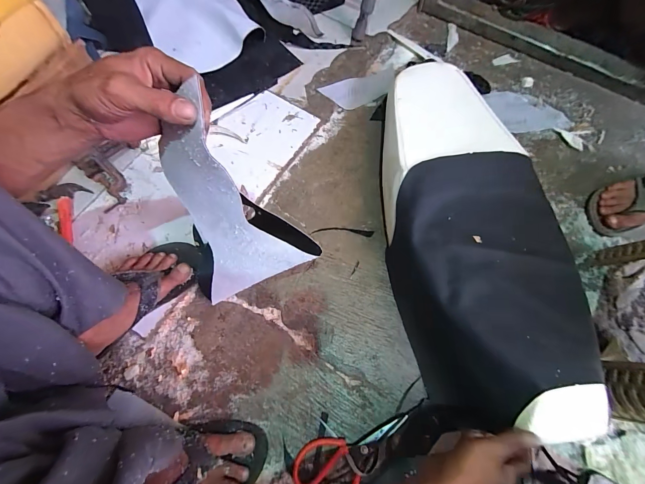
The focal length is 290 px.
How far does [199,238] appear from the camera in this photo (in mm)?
599

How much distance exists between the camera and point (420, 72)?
0.630 metres

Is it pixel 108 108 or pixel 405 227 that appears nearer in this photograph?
pixel 108 108

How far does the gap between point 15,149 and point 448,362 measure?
61.3 cm

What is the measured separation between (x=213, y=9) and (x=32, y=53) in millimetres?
424

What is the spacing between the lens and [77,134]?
11.33 inches

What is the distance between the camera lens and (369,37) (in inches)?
30.30

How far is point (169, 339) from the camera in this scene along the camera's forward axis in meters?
0.547

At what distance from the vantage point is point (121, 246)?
0.589m

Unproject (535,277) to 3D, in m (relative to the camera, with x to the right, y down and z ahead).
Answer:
(0.334, 0.055, 0.460)

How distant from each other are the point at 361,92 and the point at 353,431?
72.9 centimetres

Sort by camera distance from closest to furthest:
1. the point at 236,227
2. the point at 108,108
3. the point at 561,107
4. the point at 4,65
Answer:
1. the point at 108,108
2. the point at 236,227
3. the point at 4,65
4. the point at 561,107

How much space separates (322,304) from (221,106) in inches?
19.43

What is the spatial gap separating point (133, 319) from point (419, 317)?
49.9cm

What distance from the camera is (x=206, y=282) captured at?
1.886 ft

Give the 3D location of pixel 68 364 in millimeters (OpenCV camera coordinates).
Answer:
(-313, 151, 360)

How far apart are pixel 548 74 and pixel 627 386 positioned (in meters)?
0.731

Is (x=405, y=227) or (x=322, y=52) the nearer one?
(x=405, y=227)

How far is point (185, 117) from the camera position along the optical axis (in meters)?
0.251

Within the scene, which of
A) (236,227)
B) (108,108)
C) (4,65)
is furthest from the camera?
(4,65)

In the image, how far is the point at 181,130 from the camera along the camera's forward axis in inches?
10.98

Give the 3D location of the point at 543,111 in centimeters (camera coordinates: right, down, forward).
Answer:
(53.7, -31.8, 71.0)

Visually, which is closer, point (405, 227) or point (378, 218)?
point (405, 227)
